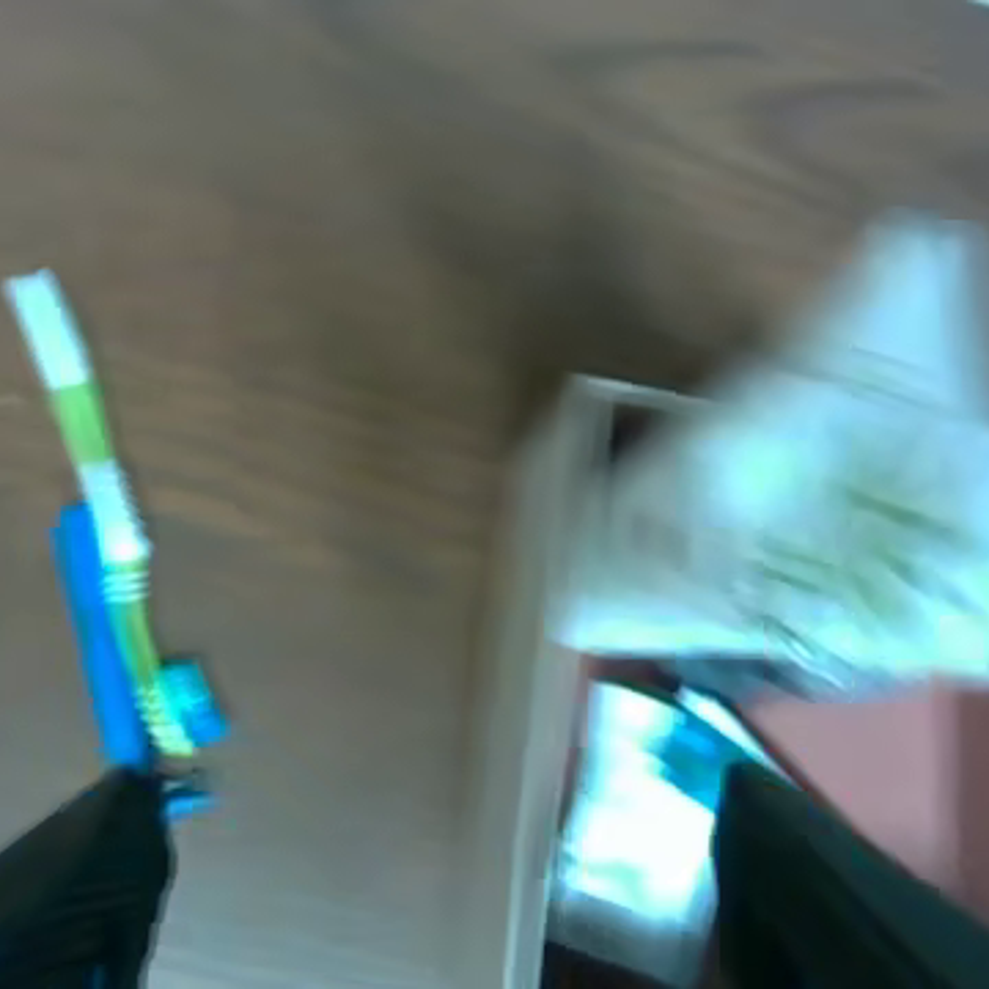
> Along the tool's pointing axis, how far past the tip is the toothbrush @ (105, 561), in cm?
20.3 cm
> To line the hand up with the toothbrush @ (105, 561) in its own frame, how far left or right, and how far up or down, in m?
0.112 m left; 0.088 m down
